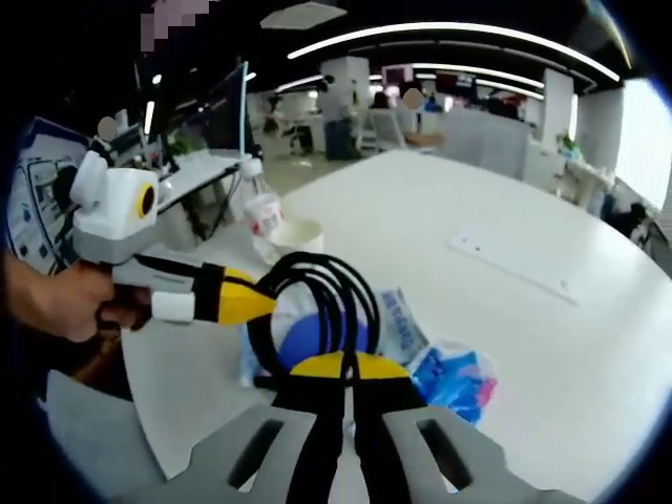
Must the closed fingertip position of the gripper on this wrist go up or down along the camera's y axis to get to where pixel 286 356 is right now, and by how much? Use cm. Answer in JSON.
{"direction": "down", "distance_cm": 6.0}

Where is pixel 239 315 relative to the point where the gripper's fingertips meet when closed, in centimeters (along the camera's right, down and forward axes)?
(-8.5, -1.4, 1.1)

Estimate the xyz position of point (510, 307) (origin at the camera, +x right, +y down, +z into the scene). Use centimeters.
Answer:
(24.1, 7.6, 25.5)

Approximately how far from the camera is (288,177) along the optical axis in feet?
9.605

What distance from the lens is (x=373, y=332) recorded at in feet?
0.474

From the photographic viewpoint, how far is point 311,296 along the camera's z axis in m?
0.294

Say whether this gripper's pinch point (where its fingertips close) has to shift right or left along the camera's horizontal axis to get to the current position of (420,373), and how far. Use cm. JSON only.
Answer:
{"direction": "right", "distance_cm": 6.7}

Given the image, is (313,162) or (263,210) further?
(313,162)

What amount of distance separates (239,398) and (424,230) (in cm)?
41.2

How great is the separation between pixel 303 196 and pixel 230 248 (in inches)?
9.90

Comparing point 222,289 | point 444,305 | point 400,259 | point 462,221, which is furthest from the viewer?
point 462,221

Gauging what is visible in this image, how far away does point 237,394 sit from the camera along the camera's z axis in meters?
0.199

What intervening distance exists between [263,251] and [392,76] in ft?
11.272

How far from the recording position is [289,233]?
323 mm

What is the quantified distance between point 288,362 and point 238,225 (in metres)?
0.395

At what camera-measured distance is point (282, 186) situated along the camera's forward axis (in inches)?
106.18

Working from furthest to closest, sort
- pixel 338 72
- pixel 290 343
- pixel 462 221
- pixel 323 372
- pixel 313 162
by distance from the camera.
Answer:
pixel 338 72 → pixel 313 162 → pixel 462 221 → pixel 290 343 → pixel 323 372

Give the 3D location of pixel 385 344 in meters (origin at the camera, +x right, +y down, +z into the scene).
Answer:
(0.045, 0.101, 0.235)

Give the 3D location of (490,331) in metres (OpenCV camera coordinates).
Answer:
(0.189, 0.099, 0.234)

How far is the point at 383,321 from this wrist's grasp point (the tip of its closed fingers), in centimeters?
13.8

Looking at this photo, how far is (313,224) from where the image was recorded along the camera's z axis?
12.31 inches

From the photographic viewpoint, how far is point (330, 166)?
3153 millimetres

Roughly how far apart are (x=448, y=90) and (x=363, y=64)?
9.352 ft

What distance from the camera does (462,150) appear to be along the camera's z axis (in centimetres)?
92.0

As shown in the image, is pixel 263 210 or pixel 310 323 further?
pixel 263 210

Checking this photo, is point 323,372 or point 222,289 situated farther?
point 222,289

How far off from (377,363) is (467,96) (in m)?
3.347
